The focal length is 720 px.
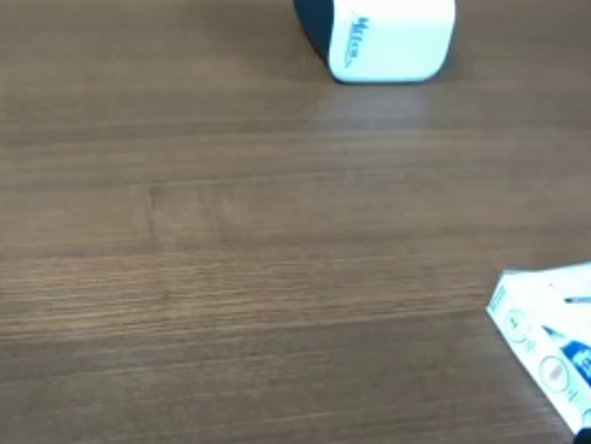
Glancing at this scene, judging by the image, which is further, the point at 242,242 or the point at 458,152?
the point at 458,152

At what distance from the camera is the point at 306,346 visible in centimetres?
31.4

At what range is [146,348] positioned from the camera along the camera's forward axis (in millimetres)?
295

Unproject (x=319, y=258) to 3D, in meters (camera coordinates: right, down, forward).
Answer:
(0.011, 0.018, 0.359)

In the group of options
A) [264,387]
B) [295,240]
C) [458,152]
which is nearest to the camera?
[264,387]

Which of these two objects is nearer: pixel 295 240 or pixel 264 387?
pixel 264 387

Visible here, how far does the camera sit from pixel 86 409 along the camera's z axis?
0.874 feet

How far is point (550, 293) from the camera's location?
1.105 ft

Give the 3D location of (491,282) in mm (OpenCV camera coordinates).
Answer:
(95, 30, 371)

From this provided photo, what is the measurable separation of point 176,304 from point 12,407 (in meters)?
0.086

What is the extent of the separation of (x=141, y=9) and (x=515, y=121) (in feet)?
0.928

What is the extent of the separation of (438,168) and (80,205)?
8.44 inches

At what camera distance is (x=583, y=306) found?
13.13 inches

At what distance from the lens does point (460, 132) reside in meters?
0.480

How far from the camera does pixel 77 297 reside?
30.8 cm

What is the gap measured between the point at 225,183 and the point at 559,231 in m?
0.186

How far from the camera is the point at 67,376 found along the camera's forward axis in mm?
276

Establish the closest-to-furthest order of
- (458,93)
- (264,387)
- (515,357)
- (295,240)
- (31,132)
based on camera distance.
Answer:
(264,387) < (515,357) < (295,240) < (31,132) < (458,93)

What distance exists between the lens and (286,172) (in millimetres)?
411

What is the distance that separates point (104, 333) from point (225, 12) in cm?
33.8

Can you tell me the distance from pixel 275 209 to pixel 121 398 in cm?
14.4

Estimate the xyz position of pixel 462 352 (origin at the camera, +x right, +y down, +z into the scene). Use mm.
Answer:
(72, 58, 329)

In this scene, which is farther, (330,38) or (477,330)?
(330,38)
